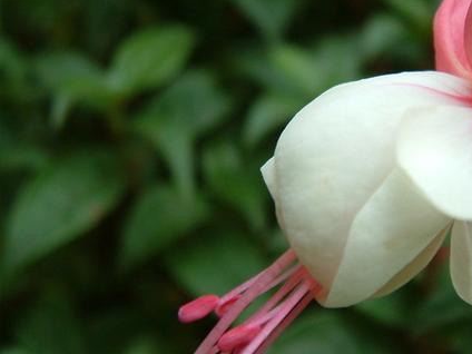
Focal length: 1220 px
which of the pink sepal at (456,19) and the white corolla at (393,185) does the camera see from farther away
pink sepal
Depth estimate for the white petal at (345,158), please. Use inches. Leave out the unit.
4.7
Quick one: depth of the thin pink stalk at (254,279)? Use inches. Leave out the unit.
5.1
